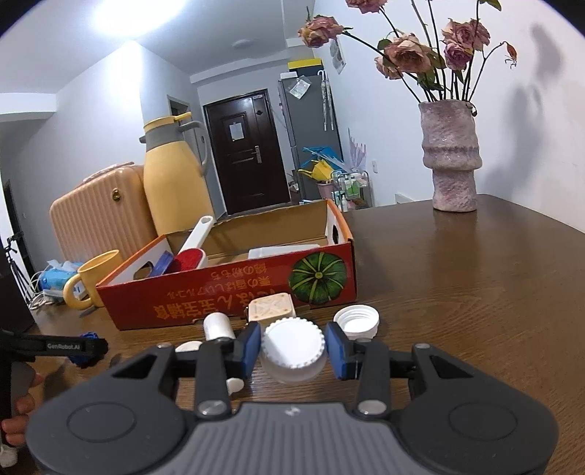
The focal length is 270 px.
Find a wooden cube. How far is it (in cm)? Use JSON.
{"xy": [271, 309], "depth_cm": 24.7}
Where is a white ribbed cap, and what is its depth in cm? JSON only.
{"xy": [294, 347], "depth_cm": 12.9}
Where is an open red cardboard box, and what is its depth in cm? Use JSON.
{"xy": [219, 292], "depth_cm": 28.1}
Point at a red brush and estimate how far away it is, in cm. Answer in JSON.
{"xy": [190, 261], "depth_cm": 36.9}
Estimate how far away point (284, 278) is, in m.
0.27
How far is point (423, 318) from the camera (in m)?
0.24
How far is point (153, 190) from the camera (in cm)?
49.7
